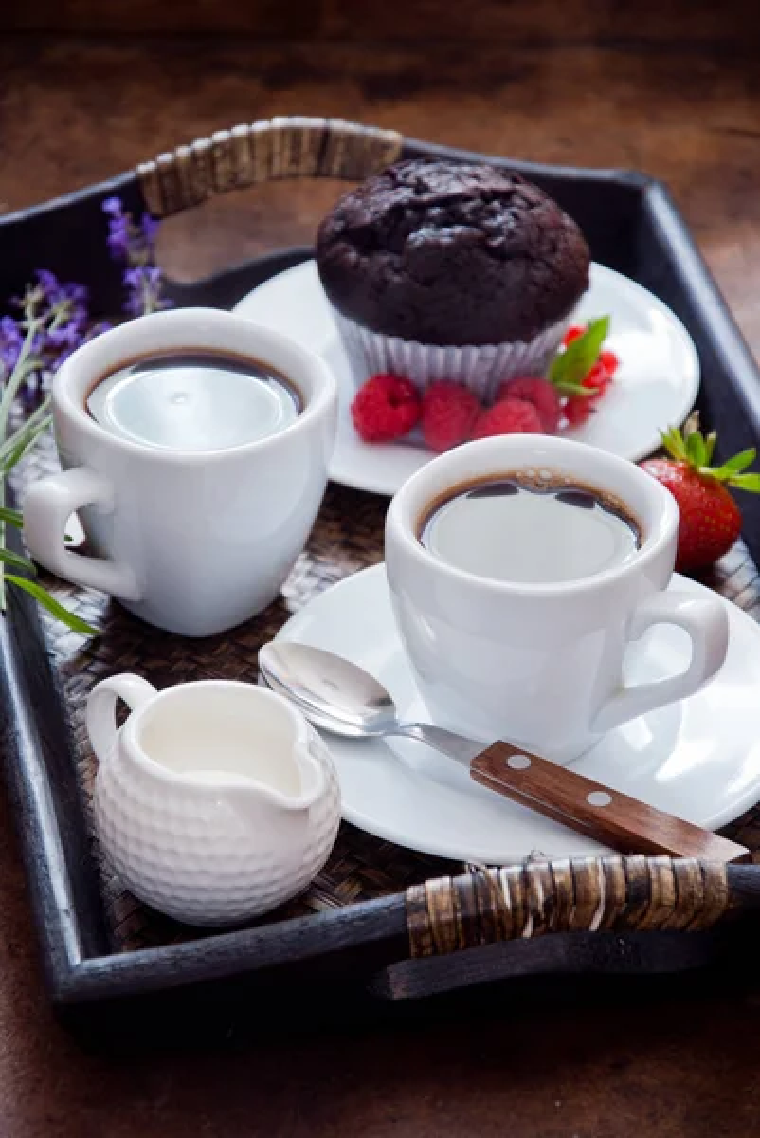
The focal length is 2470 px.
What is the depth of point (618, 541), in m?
0.58
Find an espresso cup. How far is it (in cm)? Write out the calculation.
Location: (541, 624)
Edge pixels: (385, 530), (700, 685)
Size in the image = sqrt((700 - 385)**2 + (685 - 530)**2) = 351 px
True size ~ 8.1 cm
Depth = focal length * true size / size in the image = 2470 * 8.1 / 351 = 57.0 cm
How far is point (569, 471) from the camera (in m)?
0.60
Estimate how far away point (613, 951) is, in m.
0.55
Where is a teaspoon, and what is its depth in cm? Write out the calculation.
Location: (486, 763)
Edge pixels: (258, 660), (743, 858)
Size in the image = sqrt((743 - 258)**2 + (858 - 660)**2) = 524 px
True size ~ 12.1 cm
Depth = focal length * true size / size in the image = 2470 * 12.1 / 524 = 57.0 cm
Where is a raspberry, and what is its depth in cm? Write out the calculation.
Location: (508, 420)
Edge pixels: (476, 423), (537, 416)
Size in the image = sqrt((537 - 476)**2 + (423 - 416)**2) = 61 px
True size ~ 1.7 cm
Depth = focal length * true size / size in the image = 2470 * 1.7 / 61 = 68.8 cm
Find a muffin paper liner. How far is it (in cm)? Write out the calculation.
Location: (448, 357)
Edge pixels: (347, 353), (550, 361)
Size in the image = sqrt((550 - 347)**2 + (361 - 353)**2) = 203 px
True size ~ 5.9 cm
Depth = focal length * true size / size in the image = 2470 * 5.9 / 203 = 71.8 cm
